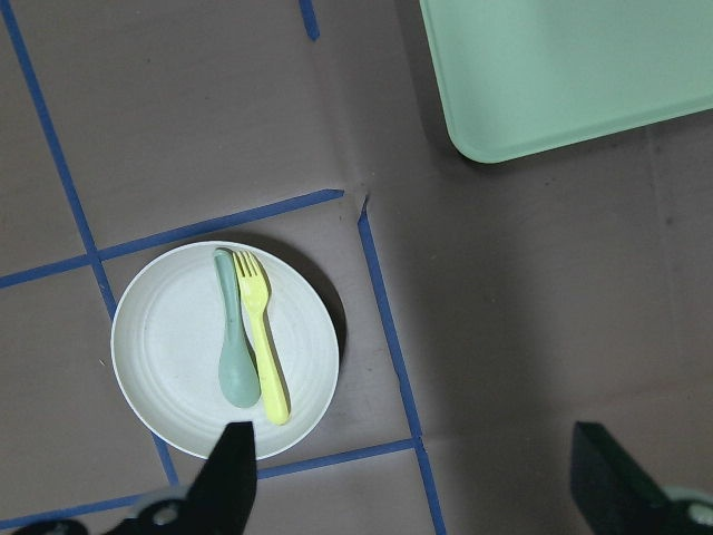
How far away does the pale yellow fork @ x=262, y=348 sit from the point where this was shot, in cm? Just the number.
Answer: 45.4
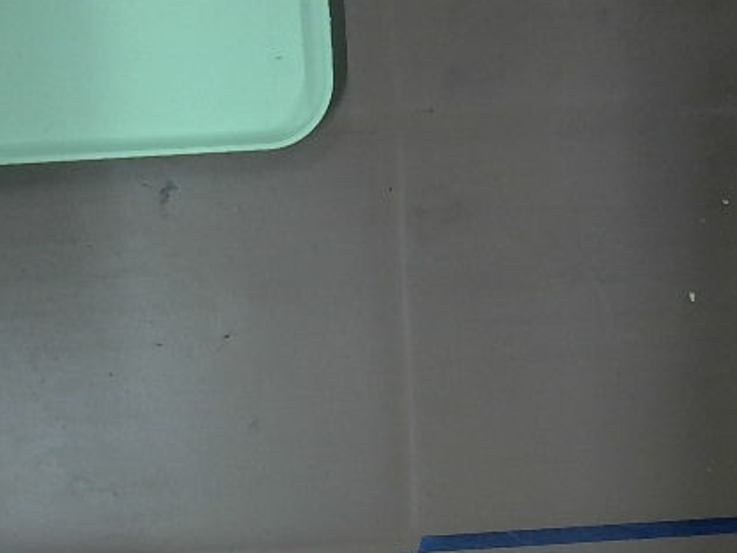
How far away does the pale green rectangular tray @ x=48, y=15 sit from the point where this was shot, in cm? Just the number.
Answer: 41.5
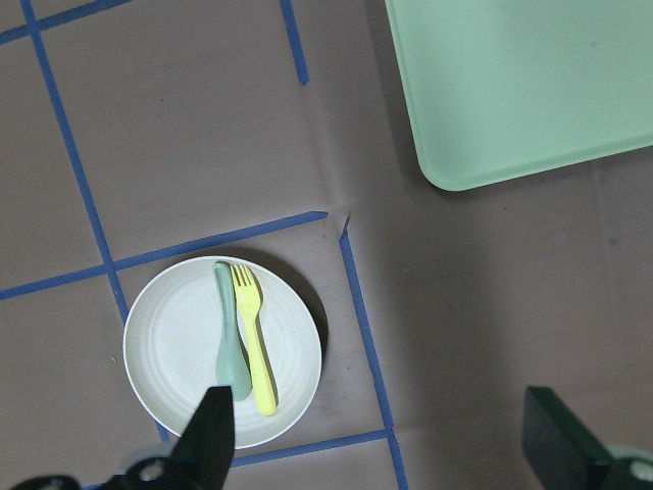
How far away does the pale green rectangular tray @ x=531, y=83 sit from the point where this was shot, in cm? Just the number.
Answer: 42.6
